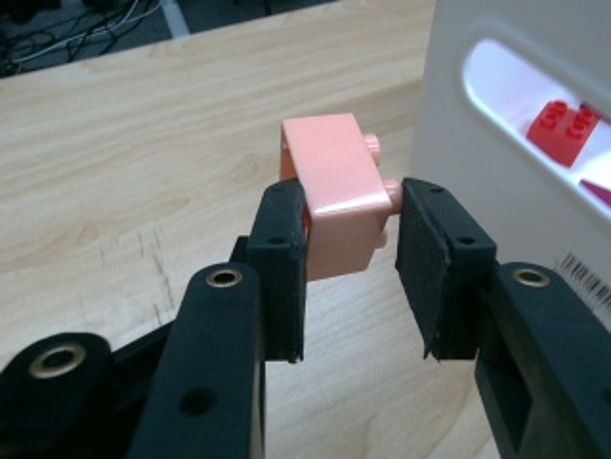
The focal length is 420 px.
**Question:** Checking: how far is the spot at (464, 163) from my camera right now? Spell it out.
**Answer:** Eighteen centimetres

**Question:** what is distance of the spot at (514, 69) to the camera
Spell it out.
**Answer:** Twenty-four centimetres

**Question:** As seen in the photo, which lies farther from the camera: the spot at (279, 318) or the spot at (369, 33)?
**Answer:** The spot at (369, 33)

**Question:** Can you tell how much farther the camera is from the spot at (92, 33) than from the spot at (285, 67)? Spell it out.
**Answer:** One hundred thirty-eight centimetres

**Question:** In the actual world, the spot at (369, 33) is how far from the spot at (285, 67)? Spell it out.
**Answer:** Nine centimetres

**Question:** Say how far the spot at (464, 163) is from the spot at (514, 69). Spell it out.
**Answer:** Eleven centimetres

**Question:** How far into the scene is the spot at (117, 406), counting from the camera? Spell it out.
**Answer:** Six centimetres

